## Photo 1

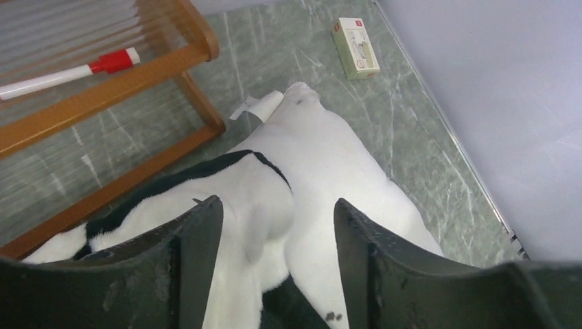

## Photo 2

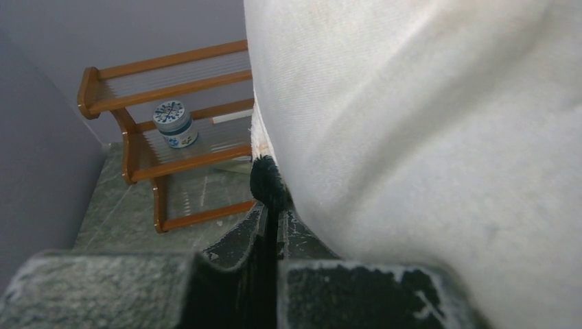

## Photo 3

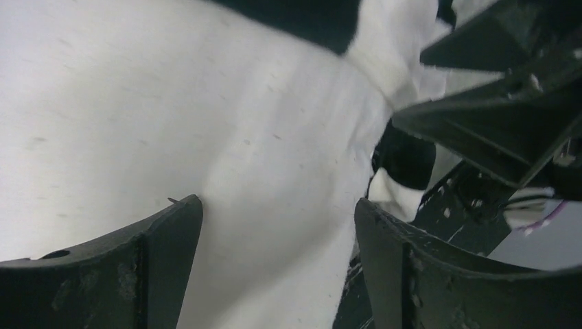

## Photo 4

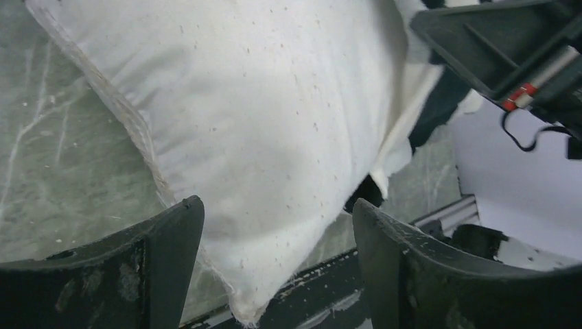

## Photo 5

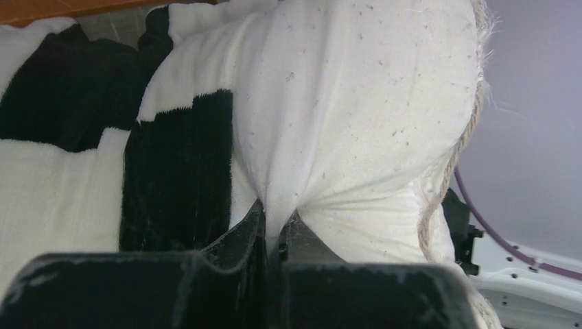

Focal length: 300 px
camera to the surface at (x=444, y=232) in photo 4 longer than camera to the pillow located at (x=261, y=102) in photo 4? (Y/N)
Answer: Y
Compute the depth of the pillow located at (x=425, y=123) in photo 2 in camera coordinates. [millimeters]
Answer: 107 millimetres
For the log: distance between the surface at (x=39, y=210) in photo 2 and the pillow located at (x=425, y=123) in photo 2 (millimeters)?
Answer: 746 millimetres
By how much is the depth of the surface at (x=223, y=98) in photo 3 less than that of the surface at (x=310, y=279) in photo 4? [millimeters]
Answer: 270 millimetres
